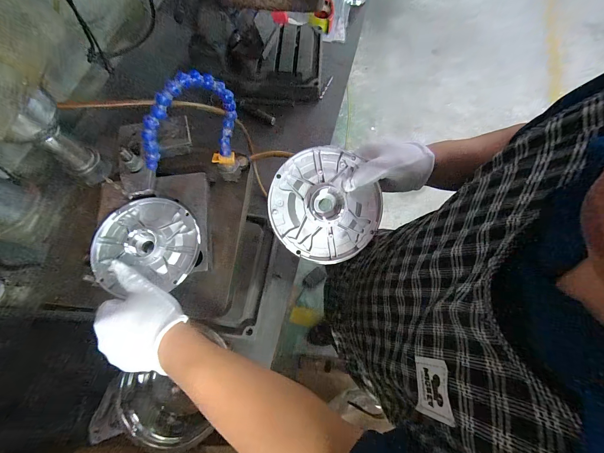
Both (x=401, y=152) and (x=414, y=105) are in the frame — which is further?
(x=414, y=105)

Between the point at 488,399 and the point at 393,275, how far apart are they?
0.161 meters

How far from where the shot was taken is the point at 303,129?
3.044 feet

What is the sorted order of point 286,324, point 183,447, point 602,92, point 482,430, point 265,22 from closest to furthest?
point 482,430
point 602,92
point 183,447
point 265,22
point 286,324

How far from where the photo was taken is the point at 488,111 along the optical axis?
1.725m

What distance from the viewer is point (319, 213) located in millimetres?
321

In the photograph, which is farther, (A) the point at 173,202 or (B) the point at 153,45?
(B) the point at 153,45

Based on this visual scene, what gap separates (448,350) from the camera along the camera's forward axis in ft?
0.689

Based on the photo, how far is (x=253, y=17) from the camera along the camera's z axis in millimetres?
768

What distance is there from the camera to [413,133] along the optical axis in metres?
1.692

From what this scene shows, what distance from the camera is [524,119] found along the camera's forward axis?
1.690 metres

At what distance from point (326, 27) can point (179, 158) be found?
2.789 feet

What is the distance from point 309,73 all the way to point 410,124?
1.095 metres

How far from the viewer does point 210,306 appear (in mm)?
359

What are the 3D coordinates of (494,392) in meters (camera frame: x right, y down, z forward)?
(0.125, 0.108, 0.171)

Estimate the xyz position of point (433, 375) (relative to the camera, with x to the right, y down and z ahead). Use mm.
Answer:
(107, 121, 214)

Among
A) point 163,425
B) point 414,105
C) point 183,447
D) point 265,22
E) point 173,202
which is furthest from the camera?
point 414,105

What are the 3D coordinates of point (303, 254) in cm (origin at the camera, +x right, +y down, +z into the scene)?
(0.2, 3.3, 31.8)

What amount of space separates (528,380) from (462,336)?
5.1cm

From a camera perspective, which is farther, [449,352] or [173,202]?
[173,202]

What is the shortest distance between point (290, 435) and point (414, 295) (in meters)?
0.187

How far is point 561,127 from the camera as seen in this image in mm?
216

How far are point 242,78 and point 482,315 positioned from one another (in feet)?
2.903
